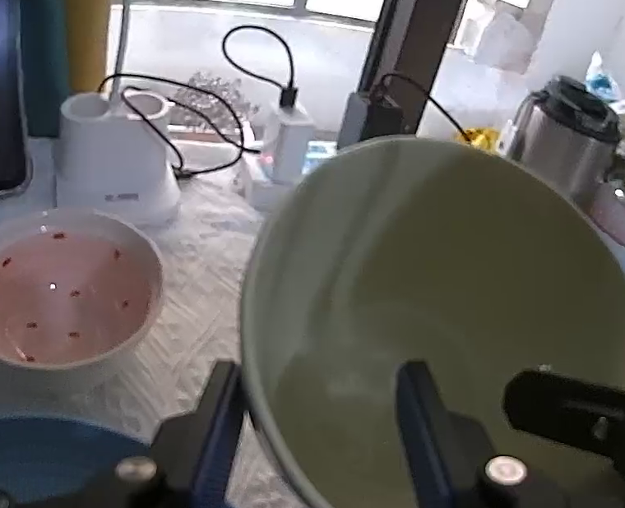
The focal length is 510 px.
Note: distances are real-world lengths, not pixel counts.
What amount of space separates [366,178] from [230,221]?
27.1cm

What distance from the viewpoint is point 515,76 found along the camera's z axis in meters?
2.170

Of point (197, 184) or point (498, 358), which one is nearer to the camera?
point (498, 358)

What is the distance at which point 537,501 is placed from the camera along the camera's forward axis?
2.64 inches

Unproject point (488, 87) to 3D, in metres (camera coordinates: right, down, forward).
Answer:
(0.806, -0.765, 2.133)

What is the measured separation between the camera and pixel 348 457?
14.3cm

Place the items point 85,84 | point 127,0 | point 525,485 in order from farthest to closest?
point 85,84
point 127,0
point 525,485

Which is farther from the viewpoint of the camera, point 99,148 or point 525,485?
point 99,148

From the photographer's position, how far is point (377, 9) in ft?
6.518

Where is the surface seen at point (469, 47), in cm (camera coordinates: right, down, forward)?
(71.6, -94.6, 209.4)

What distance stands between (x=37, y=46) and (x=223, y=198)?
0.209 metres

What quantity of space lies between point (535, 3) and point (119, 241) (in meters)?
2.297

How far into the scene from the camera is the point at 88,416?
0.245m

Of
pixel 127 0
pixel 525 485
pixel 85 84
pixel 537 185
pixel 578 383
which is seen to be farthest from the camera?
pixel 85 84

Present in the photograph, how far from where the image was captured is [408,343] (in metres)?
0.168

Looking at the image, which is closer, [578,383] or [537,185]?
[578,383]

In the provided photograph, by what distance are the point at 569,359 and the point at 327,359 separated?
79 millimetres

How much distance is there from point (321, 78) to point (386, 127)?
156.3 centimetres

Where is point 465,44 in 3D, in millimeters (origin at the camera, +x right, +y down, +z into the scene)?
(704, -966, 2115)

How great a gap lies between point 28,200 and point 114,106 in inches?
4.06

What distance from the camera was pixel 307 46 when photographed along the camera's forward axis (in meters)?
1.878

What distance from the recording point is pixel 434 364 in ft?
0.546

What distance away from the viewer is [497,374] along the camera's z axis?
162 millimetres
